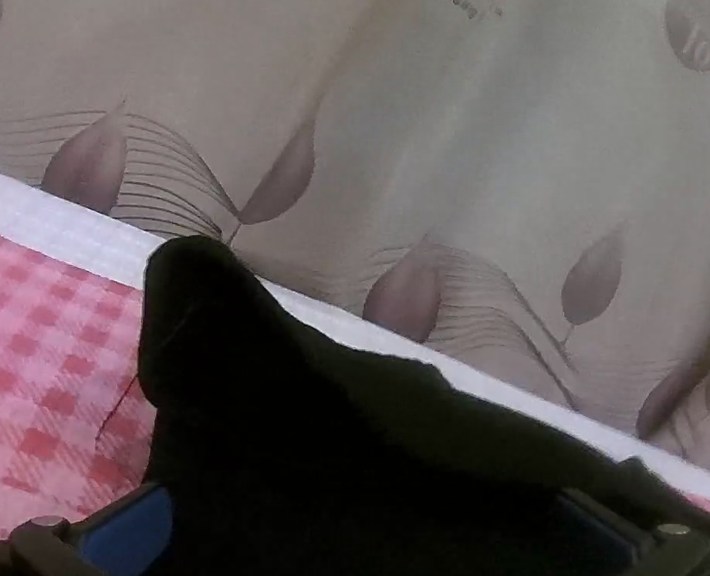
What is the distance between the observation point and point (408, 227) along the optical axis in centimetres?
39.8

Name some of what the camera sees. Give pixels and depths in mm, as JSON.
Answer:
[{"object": "leaf-patterned curtain", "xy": [295, 34], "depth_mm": 344}]

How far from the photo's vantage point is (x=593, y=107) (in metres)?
0.38

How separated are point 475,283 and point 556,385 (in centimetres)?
12.8

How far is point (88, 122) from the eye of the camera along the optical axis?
1.153 ft

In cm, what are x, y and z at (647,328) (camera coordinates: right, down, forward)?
(25.5, 3.0, 45.9)

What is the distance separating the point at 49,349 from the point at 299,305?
188mm

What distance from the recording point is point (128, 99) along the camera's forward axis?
350 mm

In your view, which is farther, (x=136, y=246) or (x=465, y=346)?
(x=465, y=346)

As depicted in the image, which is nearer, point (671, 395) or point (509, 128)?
point (509, 128)

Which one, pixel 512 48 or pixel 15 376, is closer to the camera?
pixel 15 376

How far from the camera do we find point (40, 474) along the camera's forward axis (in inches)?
6.16

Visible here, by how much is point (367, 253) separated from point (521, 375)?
17.1 cm

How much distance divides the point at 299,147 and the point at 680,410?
0.42 meters

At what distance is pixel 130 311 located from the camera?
10.80 inches

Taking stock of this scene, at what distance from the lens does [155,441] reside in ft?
0.63

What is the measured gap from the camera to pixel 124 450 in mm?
187

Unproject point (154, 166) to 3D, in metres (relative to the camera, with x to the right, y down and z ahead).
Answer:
(-0.134, -0.084, 0.368)
